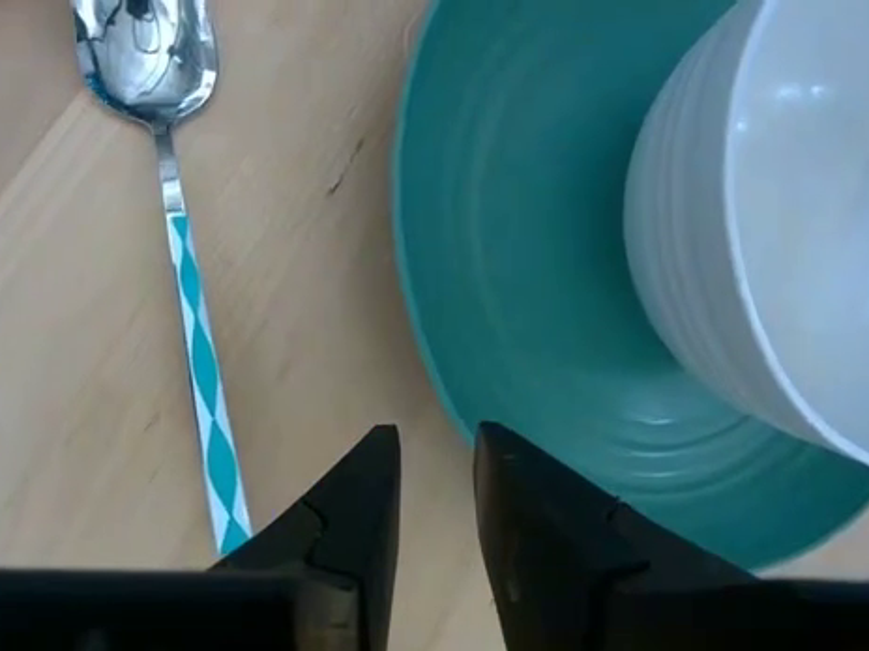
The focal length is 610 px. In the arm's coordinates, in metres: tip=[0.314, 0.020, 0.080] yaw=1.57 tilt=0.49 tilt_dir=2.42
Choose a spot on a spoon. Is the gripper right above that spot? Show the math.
Spoon: pixel (178, 223)
Spot straight below the gripper: (307, 406)
Error right in the picture ~ -0.040 m
Error up in the picture ~ 0.054 m
Picture right, in the arm's axes = (cos(yaw), sin(yaw)) = (cos(1.57), sin(1.57)) = (0.001, 1.000)
Picture up, in the arm's axes = (-sin(yaw), cos(yaw)) = (-1.000, 0.001)
Move = error right * picture right + error up * picture up = -0.040 * (0.001, 1.000) + 0.054 * (-1.000, 0.001) = (-0.054, -0.040) m
New position = tip + move = (0.314, 0.020) + (-0.054, -0.040) = (0.260, -0.020) m
Distance to move = sqrt((-0.054)**2 + (-0.040)**2) = 0.067 m
Lined up (within 0.02 m)? 0.067 >= 0.02, so no
